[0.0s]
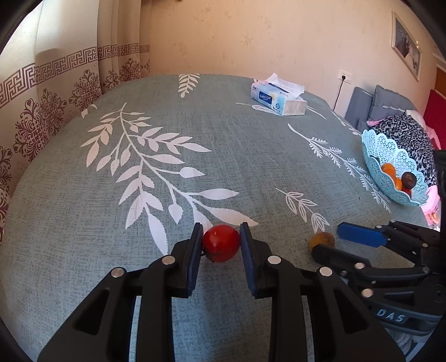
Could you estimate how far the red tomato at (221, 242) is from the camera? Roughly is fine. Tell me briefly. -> About 11 centimetres from the camera.
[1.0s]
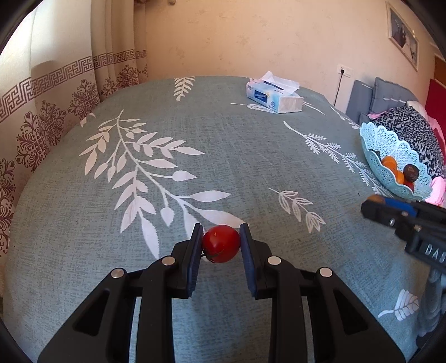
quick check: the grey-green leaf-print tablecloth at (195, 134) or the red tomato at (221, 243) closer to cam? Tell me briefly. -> It's the red tomato.
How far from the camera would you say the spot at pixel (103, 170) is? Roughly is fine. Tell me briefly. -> I'd estimate 20 centimetres.
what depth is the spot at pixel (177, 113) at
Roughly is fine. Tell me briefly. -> About 32 centimetres.
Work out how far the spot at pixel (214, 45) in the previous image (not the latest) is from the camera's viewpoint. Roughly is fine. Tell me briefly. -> 82 centimetres.
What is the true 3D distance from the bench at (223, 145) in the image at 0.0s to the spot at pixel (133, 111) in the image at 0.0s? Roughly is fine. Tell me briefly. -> Approximately 21 centimetres.
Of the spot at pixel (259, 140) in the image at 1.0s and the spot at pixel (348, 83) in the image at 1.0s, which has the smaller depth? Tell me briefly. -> It looks like the spot at pixel (259, 140) in the image at 1.0s is nearer.
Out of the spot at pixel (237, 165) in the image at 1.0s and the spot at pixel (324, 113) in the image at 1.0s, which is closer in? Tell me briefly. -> The spot at pixel (237, 165) in the image at 1.0s sits closer.
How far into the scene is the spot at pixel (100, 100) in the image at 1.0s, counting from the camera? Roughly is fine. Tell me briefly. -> About 42 centimetres.
